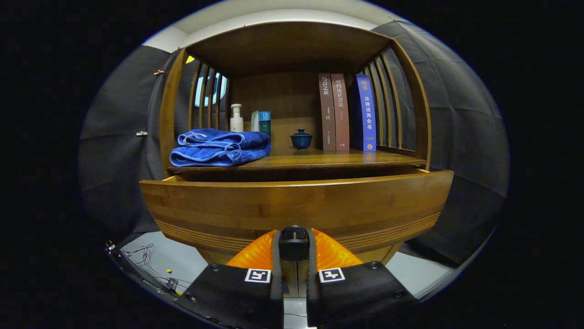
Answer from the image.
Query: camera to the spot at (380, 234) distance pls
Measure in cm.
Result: 15.8
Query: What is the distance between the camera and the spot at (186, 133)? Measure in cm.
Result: 24.9
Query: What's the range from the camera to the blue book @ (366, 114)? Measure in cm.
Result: 35.2
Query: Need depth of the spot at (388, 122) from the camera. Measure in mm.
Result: 333
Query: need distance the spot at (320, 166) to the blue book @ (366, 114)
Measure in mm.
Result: 264
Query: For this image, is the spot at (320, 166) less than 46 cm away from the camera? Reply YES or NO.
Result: YES
